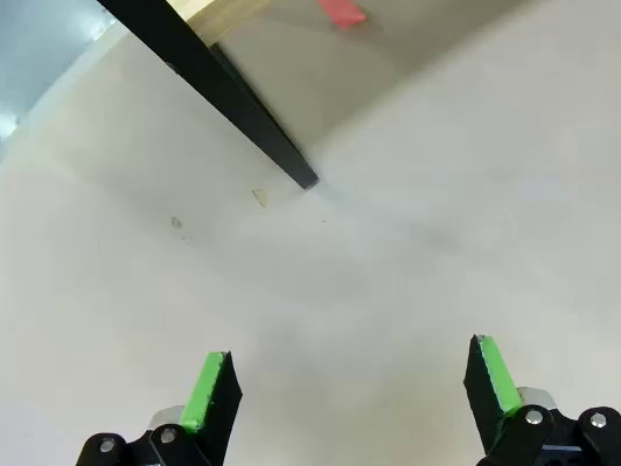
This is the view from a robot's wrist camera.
depth at the spot at pixel (574, 167): 218 mm
depth at the spot at pixel (318, 360): 237 mm
depth at the spot at pixel (29, 242): 295 mm
depth at the spot at pixel (618, 332): 200 mm
depth at the spot at pixel (44, 248): 290 mm
depth at the spot at pixel (497, 249): 223 mm
d(the spot at pixel (318, 360), the spot at pixel (574, 167)): 191 mm
range to the spot at pixel (297, 118): 259 mm
